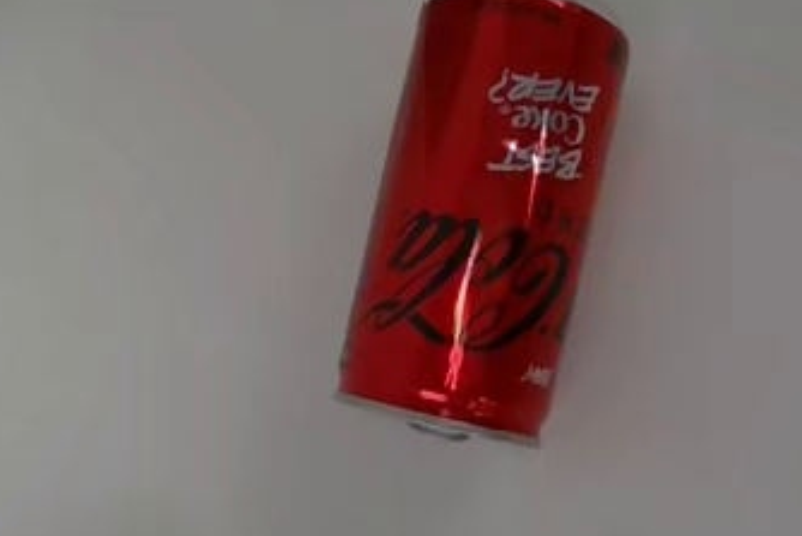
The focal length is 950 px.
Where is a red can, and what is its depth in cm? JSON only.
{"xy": [488, 193], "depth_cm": 20.8}
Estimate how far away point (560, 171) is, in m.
0.21
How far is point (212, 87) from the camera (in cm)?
29.8
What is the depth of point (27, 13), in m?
0.33
